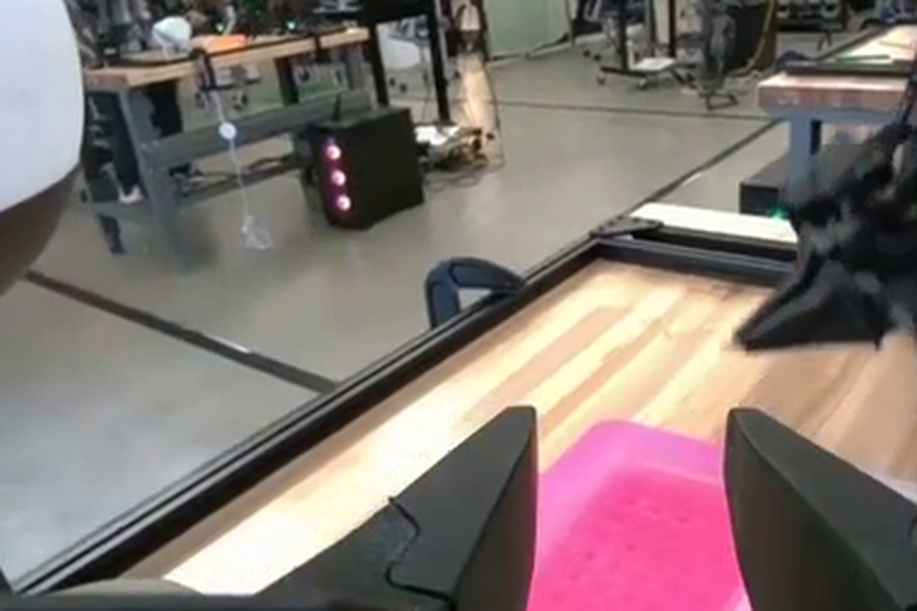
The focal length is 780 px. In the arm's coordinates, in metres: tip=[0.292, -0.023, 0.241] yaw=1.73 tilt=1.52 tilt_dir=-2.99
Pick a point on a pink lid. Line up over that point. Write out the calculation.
Pink lid: at (624, 561)
Spot straight below the gripper: below the image
Offset right in the image ≈ 0.013 m
Offset up in the image ≈ 0.255 m
Image right, in the arm's axes = (cos(yaw), sin(yaw)) = (cos(1.73), sin(1.73)) = (-0.159, 0.987)
Image up, in the arm's axes = (-sin(yaw), cos(yaw)) = (-0.987, -0.159)
Move = offset right * image right + offset up * image up = 0.013 * (-0.159, 0.987) + 0.255 * (-0.987, -0.159) = (-0.254, -0.028) m
Target = tip + move = (0.292, -0.023) + (-0.254, -0.028) = (0.038, -0.051) m
Distance to move = sqrt((-0.254)^2 + (-0.028)^2) = 0.256 m
Already lined up (within 0.02 m)? 0.256 >= 0.02, so no
